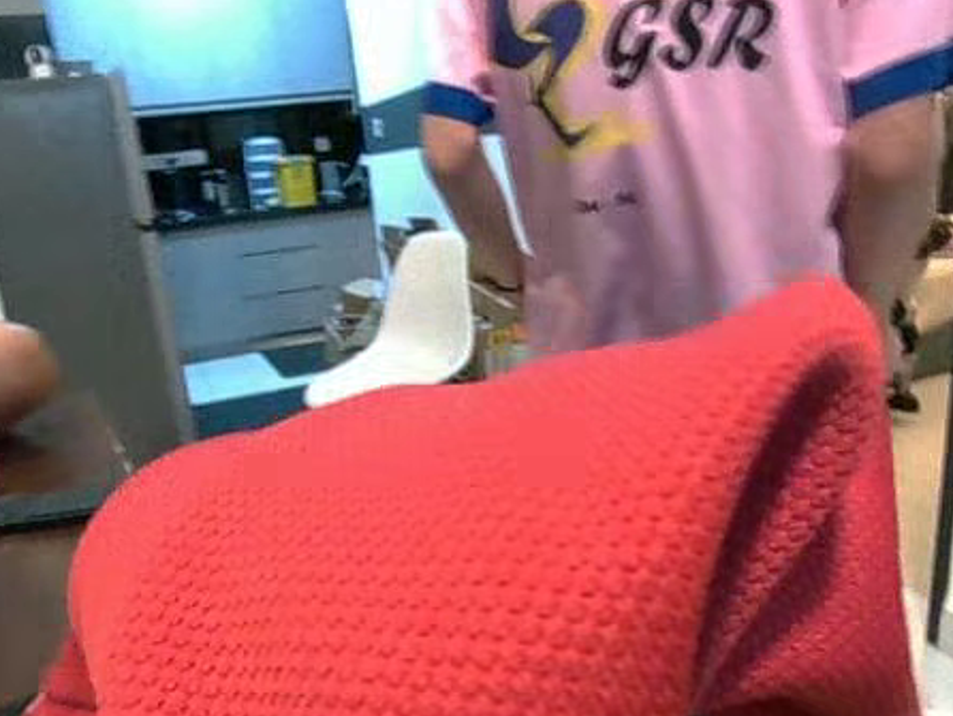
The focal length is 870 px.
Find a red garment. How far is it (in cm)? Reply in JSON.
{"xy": [471, 667], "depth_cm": 6.1}
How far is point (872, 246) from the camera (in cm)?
78.4
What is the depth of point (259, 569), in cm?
7.2
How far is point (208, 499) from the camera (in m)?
0.081
